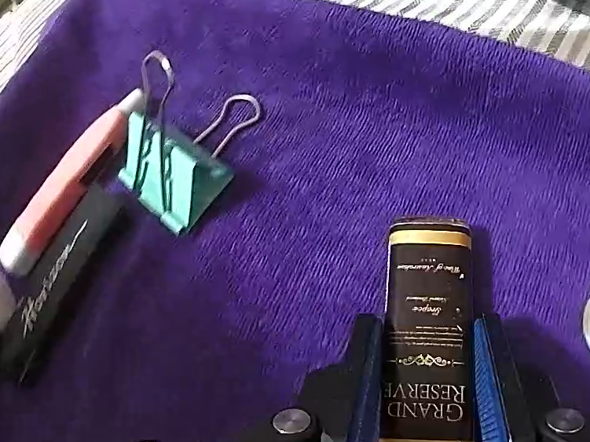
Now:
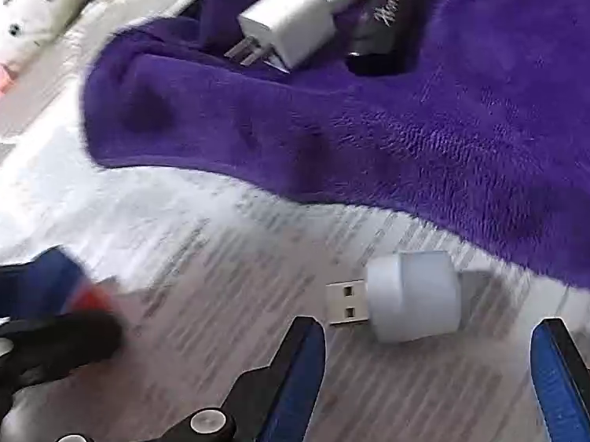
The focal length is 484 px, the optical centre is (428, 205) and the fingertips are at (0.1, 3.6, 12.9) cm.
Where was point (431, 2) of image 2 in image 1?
[108, 273]
